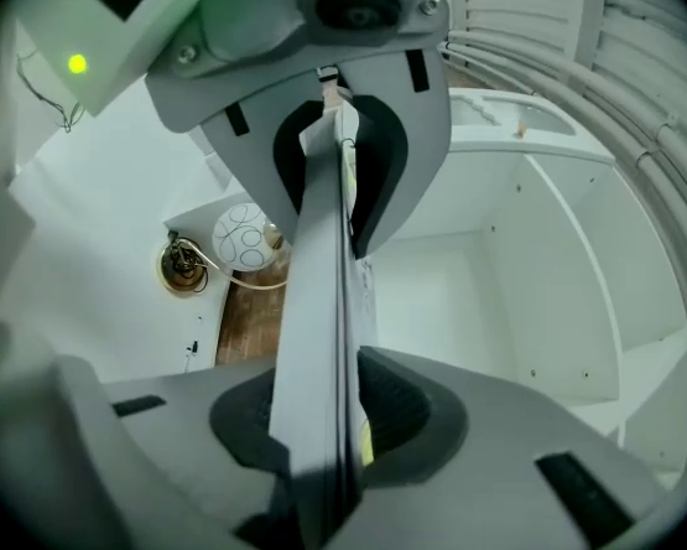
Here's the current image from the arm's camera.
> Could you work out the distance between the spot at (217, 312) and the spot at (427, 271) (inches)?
22.8in or so.
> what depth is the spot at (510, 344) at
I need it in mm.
308mm or so.
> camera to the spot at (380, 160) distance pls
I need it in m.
The spot at (380, 160) sits about 0.092m away.
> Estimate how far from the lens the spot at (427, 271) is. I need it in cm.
The spot at (427, 271) sits about 41.5cm away.
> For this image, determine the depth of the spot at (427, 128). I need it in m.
Depth: 0.065m.
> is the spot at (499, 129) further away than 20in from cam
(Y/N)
N.
